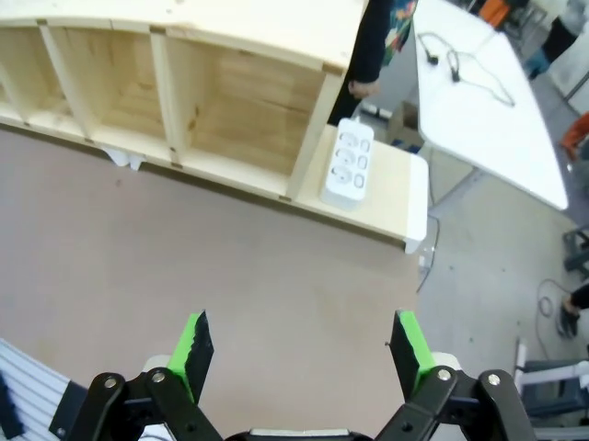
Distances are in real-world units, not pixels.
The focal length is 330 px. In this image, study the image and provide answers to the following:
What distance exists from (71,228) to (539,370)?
217.1 centimetres

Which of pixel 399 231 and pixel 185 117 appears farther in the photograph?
pixel 399 231

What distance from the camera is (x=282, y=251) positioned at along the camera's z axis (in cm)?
56.9

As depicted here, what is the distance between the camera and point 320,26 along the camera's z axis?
1.040 ft

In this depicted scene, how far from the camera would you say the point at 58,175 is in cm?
53.7

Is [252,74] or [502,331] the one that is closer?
[252,74]

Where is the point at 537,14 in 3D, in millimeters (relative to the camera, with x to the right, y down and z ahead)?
(3188, -2815, 2827)

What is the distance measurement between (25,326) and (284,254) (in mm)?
484

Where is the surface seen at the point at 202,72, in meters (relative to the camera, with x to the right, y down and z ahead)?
(-0.143, -0.240, 0.459)

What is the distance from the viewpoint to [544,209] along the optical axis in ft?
6.870

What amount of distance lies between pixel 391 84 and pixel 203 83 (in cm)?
206.4

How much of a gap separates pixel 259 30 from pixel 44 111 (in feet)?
1.714

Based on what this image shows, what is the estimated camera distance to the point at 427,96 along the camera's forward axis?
34.03 inches

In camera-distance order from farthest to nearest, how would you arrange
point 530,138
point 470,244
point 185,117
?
1. point 470,244
2. point 530,138
3. point 185,117

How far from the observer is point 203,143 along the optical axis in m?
0.546

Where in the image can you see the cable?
(459, 69)

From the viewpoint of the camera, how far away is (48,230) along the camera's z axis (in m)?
0.492

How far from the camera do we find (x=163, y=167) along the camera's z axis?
0.590 metres
